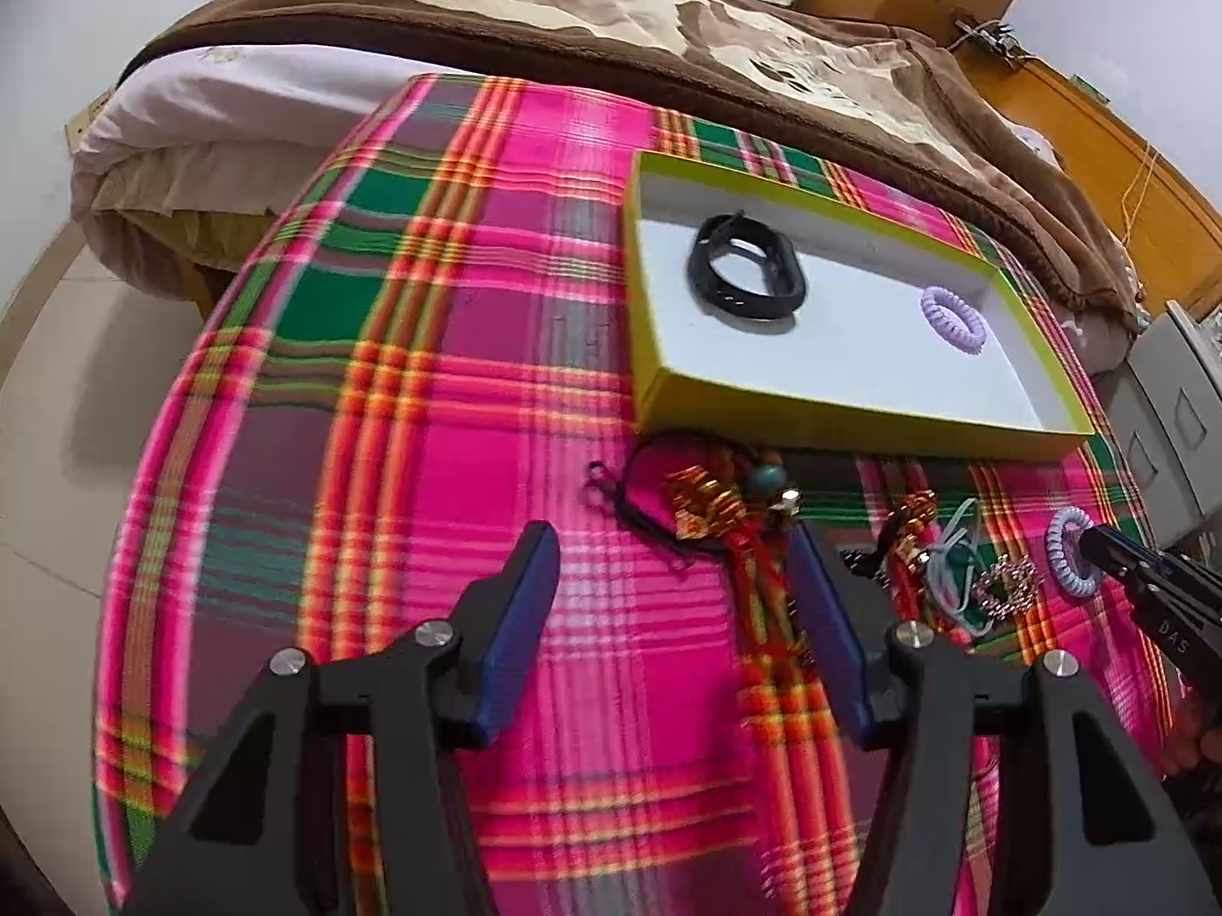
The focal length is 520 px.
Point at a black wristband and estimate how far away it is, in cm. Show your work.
Position in the image: (785, 281)
Opposite edges: (694, 241), (804, 299)
Span in pixels = sqrt((804 - 694)^2 + (299 - 241)^2) = 124 px
Actual span ≈ 5.7 cm
Depth = focal length * actual span / span in pixels = 520 * 5.7 / 124 = 23.9 cm
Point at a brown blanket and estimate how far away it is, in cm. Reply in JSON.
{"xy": [870, 98], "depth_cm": 101.6}
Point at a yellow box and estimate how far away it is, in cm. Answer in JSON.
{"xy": [705, 358], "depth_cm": 21.2}
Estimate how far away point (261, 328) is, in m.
0.147
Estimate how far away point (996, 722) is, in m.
0.062
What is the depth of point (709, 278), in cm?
22.5
